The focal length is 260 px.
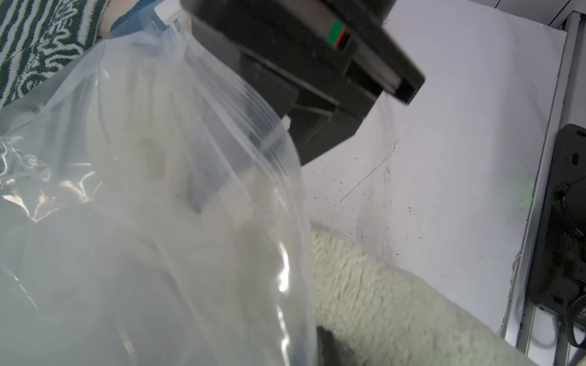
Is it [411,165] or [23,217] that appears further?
[411,165]

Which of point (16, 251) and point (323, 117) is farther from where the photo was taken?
point (16, 251)

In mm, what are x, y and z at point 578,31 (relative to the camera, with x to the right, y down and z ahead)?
(383, -191, 334)

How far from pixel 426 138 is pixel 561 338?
19.9 centimetres

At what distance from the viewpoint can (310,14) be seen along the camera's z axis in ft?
0.214

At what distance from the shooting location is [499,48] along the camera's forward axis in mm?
326

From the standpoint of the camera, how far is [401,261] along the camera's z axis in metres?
0.231

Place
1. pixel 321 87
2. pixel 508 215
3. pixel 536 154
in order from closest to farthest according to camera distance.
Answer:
pixel 321 87 < pixel 508 215 < pixel 536 154

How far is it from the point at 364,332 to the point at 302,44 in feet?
0.274

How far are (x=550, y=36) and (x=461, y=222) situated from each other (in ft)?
0.961

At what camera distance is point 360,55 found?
0.262 ft

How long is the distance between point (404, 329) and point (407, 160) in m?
0.217

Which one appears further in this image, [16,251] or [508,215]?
[508,215]

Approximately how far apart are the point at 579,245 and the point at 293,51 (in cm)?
31.1

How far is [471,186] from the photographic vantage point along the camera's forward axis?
256 millimetres

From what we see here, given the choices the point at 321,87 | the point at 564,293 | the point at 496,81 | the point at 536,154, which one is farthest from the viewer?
the point at 496,81

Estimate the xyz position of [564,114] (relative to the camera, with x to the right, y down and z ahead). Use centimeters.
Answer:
(31.1, -7.3, 28.4)

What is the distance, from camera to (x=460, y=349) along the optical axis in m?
0.076

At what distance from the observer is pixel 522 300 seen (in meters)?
0.215

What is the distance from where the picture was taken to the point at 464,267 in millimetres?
227

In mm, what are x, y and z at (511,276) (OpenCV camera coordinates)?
(196, 79, 222)

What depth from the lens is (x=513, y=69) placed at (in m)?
0.312

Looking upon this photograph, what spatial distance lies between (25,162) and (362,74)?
21.4 centimetres
